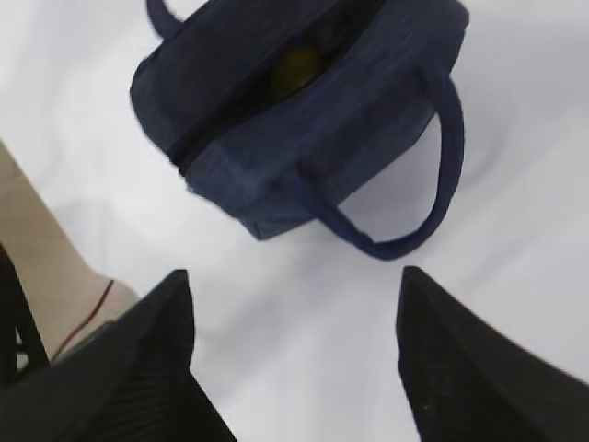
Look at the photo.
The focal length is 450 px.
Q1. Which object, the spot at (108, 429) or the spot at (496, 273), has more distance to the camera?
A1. spot at (496, 273)

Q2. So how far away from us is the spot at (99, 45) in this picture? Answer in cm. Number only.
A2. 52

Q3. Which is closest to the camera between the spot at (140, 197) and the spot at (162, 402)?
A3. spot at (162, 402)

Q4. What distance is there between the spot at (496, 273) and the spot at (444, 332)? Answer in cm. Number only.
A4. 37

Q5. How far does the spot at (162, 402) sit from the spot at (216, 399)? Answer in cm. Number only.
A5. 37

